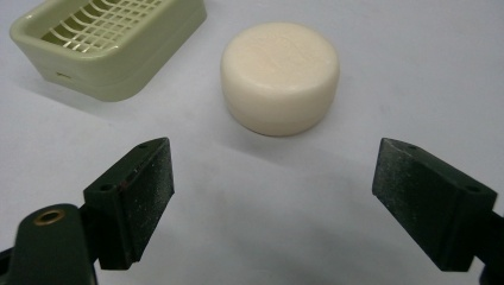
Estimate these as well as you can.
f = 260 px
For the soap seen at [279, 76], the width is 2.4 inches.
